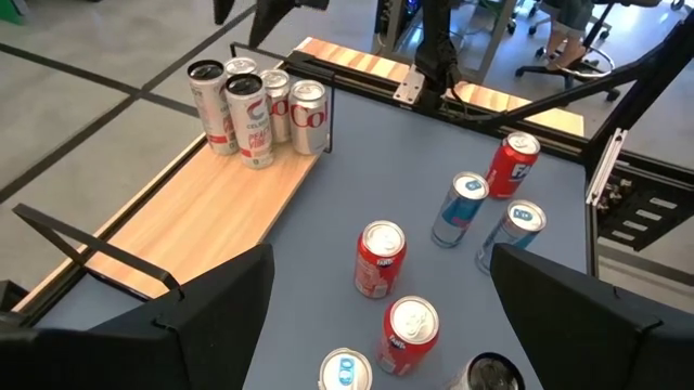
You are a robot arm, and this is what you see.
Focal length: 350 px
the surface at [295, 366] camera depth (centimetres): 46.6
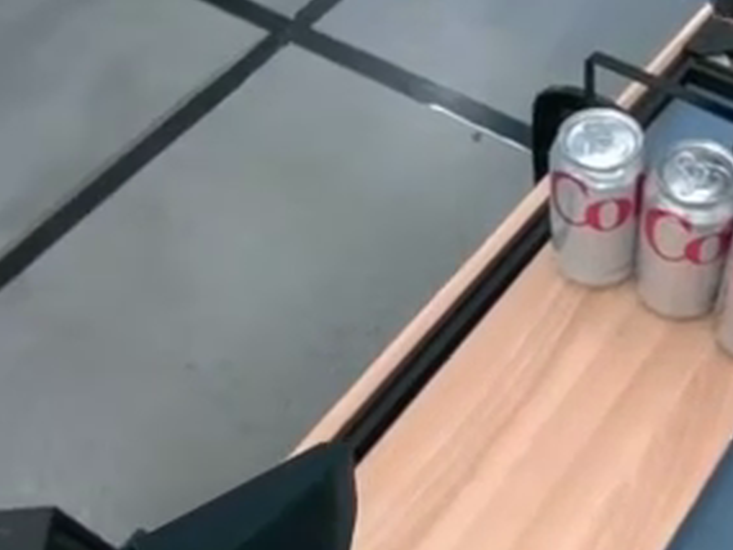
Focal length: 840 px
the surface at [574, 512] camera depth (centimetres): 51.7
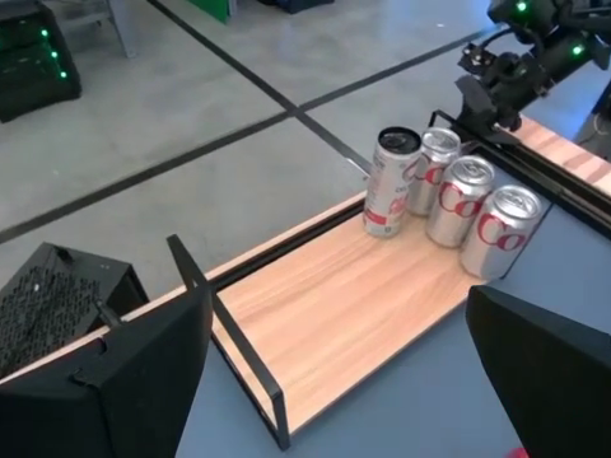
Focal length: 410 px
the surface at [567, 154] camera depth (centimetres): 83.9
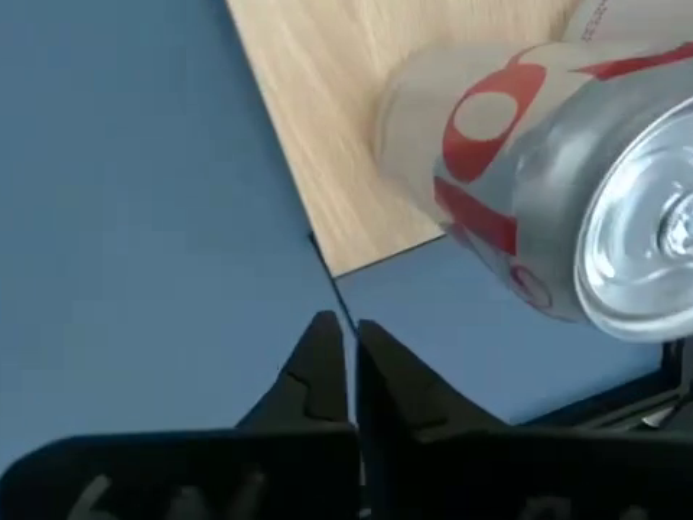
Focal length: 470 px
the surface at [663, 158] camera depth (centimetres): 10.3
